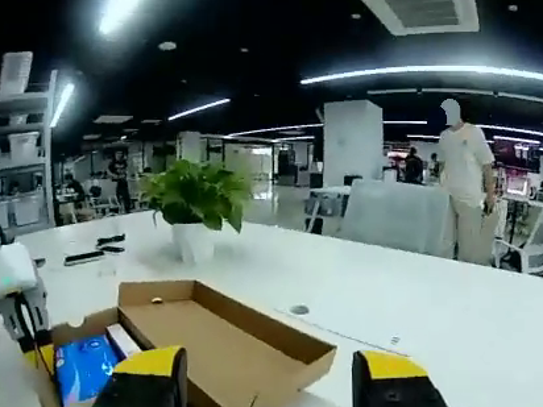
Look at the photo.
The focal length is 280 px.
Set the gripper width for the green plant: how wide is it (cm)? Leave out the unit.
18

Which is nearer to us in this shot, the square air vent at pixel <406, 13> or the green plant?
green plant

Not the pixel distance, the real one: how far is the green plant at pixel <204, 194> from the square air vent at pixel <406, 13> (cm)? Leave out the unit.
243

